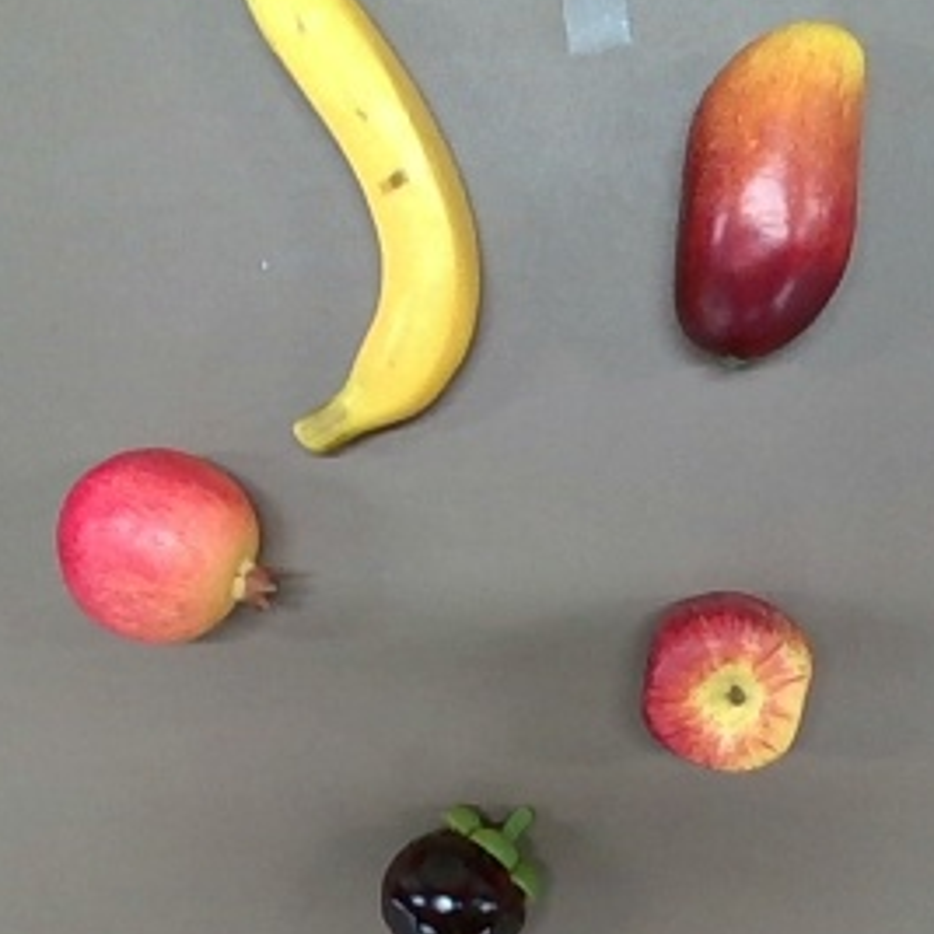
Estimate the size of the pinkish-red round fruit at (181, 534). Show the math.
Physical span ≈ 7.5 cm
Edges: (72, 586), (249, 502)
Span in the image = √((249 - 72)² + (586 - 502)²) = 196 px
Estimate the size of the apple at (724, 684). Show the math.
Physical span ≈ 6.8 cm
Edges: (705, 763), (747, 593)
Span in the image = √((747 - 705)² + (763 - 593)²) = 175 px
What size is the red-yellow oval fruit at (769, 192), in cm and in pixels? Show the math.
Physical span ≈ 11.6 cm
Edges: (756, 360), (784, 25)
Span in the image = √((784 - 756)² + (360 - 25)²) = 336 px
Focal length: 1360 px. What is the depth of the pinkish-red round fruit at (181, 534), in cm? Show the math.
Distance from the camera = focal length · physical span / span in the image = 1360 · 7.5 / 196 = 52.0 cm
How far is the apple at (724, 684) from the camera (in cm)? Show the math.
Distance from the camera = focal length · physical span / span in the image = 1360 · 6.8 / 175 = 52.8 cm
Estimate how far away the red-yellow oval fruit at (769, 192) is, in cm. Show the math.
Distance from the camera = focal length · physical span / span in the image = 1360 · 11.6 / 336 = 47.0 cm
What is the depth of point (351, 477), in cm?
56.6
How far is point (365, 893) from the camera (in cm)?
61.2
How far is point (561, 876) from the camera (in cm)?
60.2
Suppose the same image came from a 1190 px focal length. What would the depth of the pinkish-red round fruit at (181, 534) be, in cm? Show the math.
Distance from the camera = focal length · physical span / span in the image = 1190 · 7.5 / 196 = 45.5 cm
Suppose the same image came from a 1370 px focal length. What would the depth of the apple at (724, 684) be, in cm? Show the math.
Distance from the camera = focal length · physical span / span in the image = 1370 · 6.8 / 175 = 53.2 cm
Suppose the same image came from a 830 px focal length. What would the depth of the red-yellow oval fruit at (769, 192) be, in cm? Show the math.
Distance from the camera = focal length · physical span / span in the image = 830 · 11.6 / 336 = 28.7 cm
